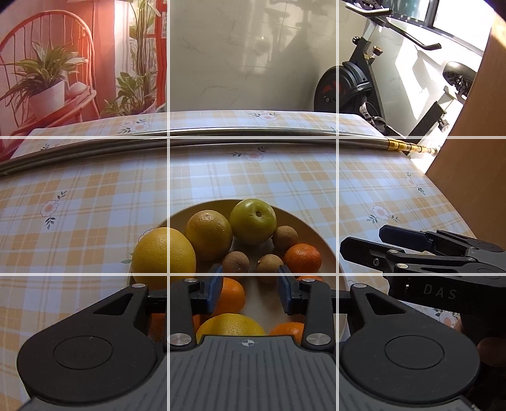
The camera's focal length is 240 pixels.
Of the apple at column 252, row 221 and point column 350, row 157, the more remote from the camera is point column 350, row 157.
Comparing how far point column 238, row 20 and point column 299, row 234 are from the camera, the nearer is point column 299, row 234.
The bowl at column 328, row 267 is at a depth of 22.3 cm.
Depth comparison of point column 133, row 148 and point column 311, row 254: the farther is point column 133, row 148.
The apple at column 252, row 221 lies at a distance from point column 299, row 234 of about 5.8 cm.
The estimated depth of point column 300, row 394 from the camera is 4.0 cm.
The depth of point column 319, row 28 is 111.1 cm.
